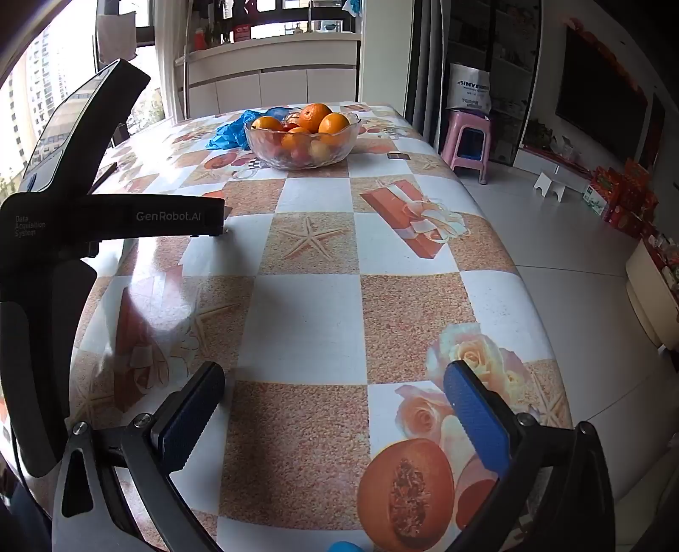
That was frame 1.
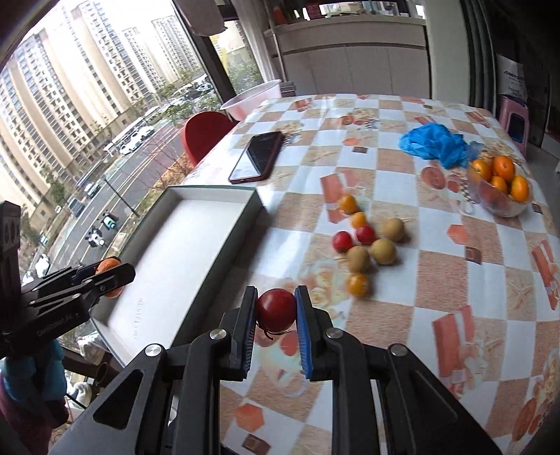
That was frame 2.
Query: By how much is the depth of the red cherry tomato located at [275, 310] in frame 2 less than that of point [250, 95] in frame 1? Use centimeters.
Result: 110.7 centimeters.
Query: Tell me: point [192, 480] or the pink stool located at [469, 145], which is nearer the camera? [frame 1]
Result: Point [192, 480].
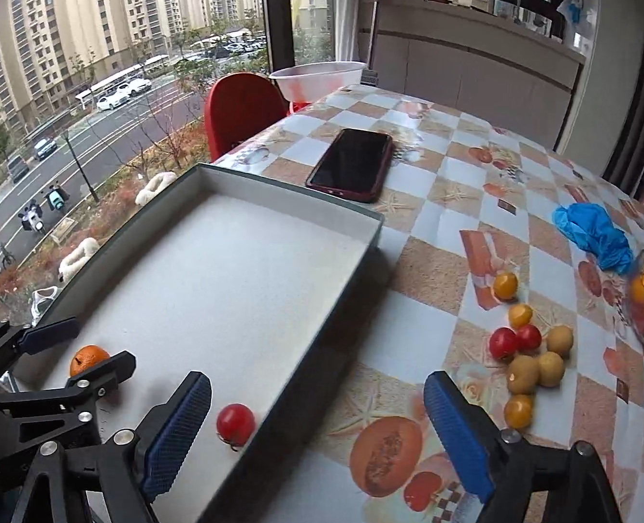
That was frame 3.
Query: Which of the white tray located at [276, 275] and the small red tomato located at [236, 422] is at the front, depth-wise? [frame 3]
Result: The small red tomato.
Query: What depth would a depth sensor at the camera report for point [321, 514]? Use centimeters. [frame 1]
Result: 7.3 centimeters.
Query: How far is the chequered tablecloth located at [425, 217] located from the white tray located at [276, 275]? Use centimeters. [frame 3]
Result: 16.2 centimeters.
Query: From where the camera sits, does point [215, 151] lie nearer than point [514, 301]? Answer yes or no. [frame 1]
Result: No.
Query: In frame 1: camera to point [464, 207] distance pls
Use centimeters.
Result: 20.0 centimeters.
